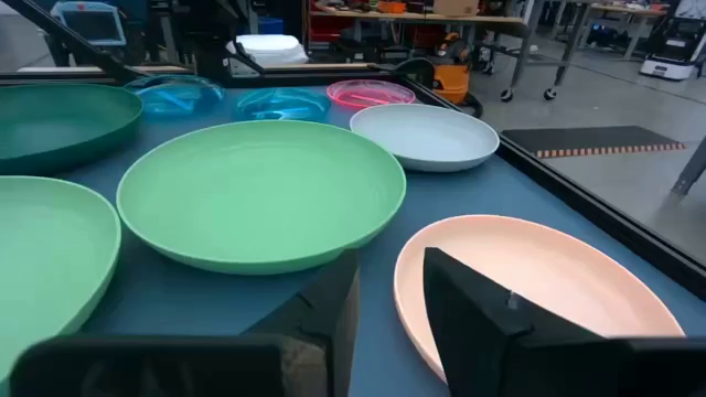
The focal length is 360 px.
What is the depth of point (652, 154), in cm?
268.8
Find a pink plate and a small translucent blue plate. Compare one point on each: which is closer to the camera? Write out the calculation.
Pink plate: pixel (359, 94), depth ≈ 64.5 cm
Small translucent blue plate: pixel (273, 104), depth ≈ 57.0 cm
Comparison: 57.0 < 64.5
Answer: small translucent blue plate
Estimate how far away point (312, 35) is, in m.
4.155
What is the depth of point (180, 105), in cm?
53.8
